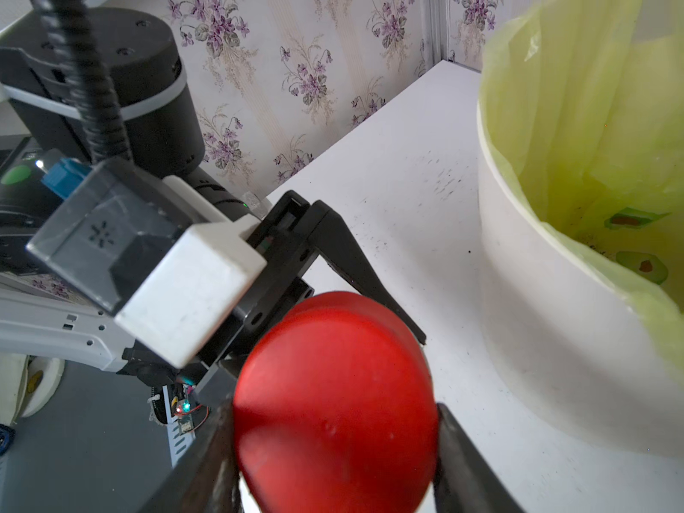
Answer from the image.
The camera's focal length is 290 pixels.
Measured at the fingertips, my distance to the bin at (547, 311) is 11 centimetres.
